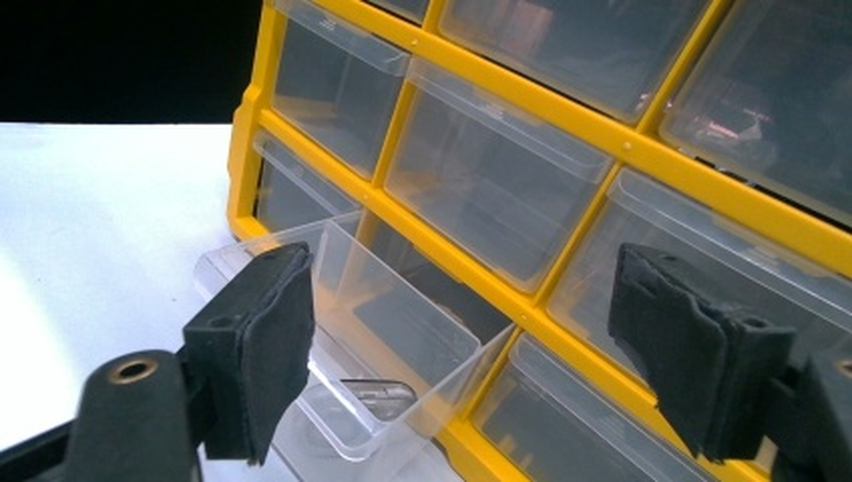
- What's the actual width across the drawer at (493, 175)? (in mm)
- Roughly 78 millimeters.
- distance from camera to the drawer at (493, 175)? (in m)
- The camera is 0.224 meters from the drawer at (493, 175).
